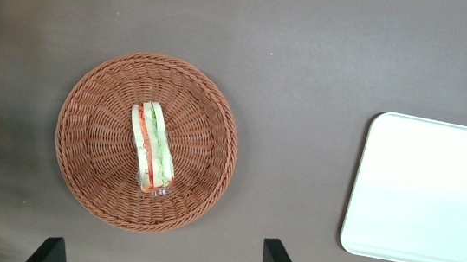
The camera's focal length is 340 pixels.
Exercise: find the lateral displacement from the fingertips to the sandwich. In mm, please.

38 to the left

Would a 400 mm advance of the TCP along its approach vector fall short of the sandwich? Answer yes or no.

no

